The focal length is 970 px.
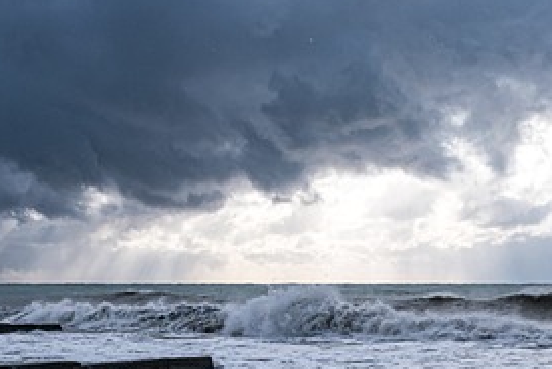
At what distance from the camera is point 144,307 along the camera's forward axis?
4405cm

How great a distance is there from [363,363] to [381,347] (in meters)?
5.18

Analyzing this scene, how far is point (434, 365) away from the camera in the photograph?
21644 mm

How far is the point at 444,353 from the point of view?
25.0 m

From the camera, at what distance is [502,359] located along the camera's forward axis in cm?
2320

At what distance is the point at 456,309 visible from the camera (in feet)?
148

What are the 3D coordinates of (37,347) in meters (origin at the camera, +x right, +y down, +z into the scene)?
(-7.02, 4.86, 29.15)

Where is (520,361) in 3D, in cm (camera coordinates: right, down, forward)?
(585, 423, 2259)

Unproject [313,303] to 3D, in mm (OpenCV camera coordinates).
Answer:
(1329, 4245, 34401)

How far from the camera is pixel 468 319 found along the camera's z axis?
3213 cm

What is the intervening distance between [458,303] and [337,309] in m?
16.7

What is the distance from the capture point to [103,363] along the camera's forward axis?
2166 cm

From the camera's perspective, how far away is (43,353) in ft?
87.3

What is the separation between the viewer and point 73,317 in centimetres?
4268
